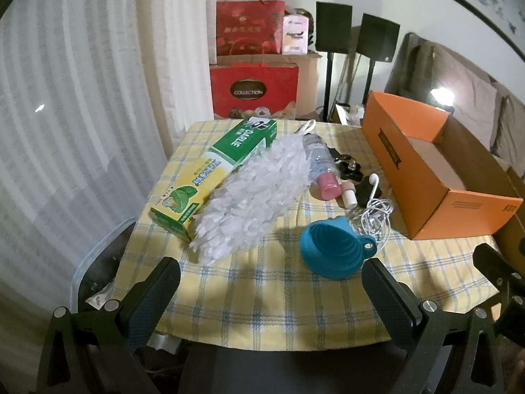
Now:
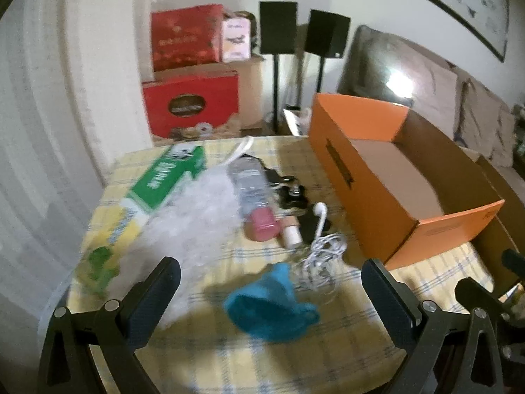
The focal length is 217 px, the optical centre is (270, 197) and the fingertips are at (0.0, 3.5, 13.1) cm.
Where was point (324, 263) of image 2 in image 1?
[376, 220]
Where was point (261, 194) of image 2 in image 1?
[327, 162]
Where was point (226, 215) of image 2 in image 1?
[301, 172]
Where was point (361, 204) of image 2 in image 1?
[405, 181]
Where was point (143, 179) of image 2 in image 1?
[225, 139]
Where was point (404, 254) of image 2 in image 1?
[436, 222]
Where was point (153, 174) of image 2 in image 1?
[235, 136]
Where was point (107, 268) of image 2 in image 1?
[192, 202]
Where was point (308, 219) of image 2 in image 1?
[363, 187]
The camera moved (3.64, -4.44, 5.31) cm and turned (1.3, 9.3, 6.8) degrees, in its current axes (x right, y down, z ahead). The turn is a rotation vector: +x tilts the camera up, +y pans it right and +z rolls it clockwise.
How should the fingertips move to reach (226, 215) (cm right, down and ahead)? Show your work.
Same point in image 1: (301, 172)
Lens distortion: small
Without the rotation = (301, 172) rotated by (-1.3, -9.3, -6.8) degrees = (263, 176)
Shift in y = 176 − 215 = -39 px
Pixels from centre = 176 − 197 = -21 px
Depth = (focal length × move down − pixels from centre × move ahead) / shift = (217 × (-4.44) − (-21) × 5.31) / (-39) = (-963.48 − (-111.51)) / (-39) = -851.97 / (-39) = 21.8 cm
Right of the camera = (x − centre x) × depth / focal length = (226 − 270) × 21.8 / 217 = -4.4 cm
Down from the camera = (y − centre y) × depth / focal length = (215 − 197) × 21.8 / 217 = 1.8 cm
Offset = (right, down, depth) − fingertips = (-4.4, 1.8, 21.8) − (0.0, 3.5, 13.1) = (-4.4, -1.7, 8.7) cm
Between the fingers? no
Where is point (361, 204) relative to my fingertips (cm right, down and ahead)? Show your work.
Same point in image 1: (405, 181)
Lens distortion: too large to triangulate
Depth ≈ 22.9 cm
Right of the camera ≈ 10.2 cm
Down from the camera ≈ 0.8 cm
Offset = (right, down, depth) − fingertips = (10.2, 0.8, 22.9) − (0.0, 3.5, 13.1) = (10.2, -2.7, 9.8) cm
Between the fingers? no
